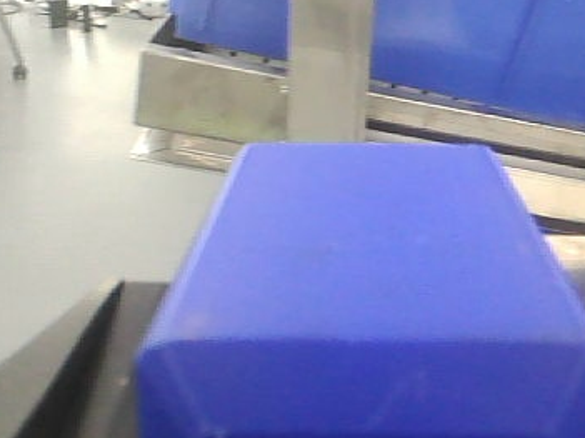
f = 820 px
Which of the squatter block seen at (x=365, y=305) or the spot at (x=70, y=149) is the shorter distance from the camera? the squatter block seen at (x=365, y=305)
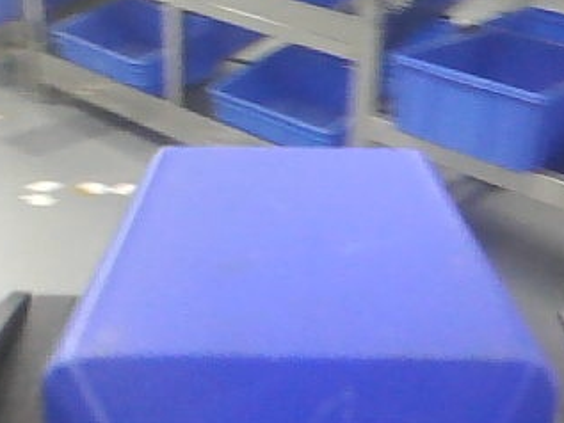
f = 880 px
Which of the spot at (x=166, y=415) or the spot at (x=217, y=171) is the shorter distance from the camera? the spot at (x=166, y=415)
